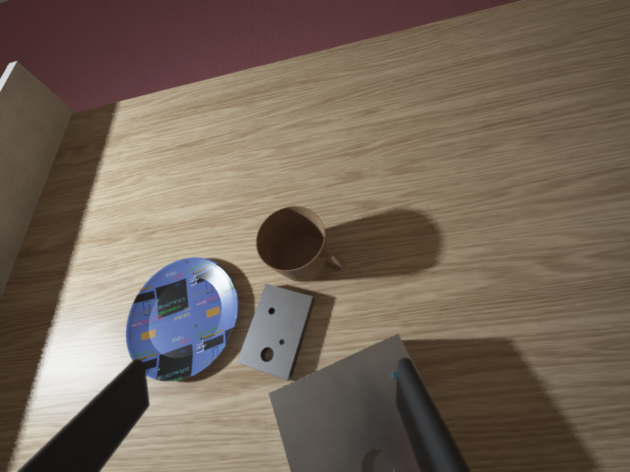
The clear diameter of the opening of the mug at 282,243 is 92 mm.
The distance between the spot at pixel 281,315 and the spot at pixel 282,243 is 112 mm.
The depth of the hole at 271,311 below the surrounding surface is 16 mm.
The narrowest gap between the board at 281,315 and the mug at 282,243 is 15 mm.
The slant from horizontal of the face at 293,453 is 0°.
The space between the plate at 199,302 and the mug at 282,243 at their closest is 69 mm.
